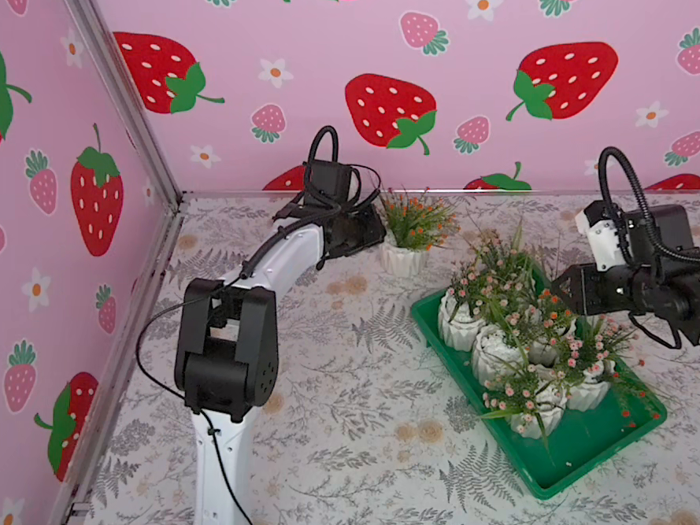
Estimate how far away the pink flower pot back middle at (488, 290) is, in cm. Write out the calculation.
True size ≈ 22.3 cm
Edges: (454, 346), (523, 234)
Size in pixels = sqrt((523 - 454)^2 + (346 - 234)^2) = 132 px
Focal length ≈ 570 px
Depth = focal length * true size / size in pixels = 570 * 22.3 / 132 = 96.3 cm
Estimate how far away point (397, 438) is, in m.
0.903
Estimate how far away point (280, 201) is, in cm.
123.0
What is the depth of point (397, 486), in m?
0.859
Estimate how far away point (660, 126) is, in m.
1.142
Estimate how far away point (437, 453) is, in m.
0.887
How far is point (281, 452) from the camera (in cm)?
88.8
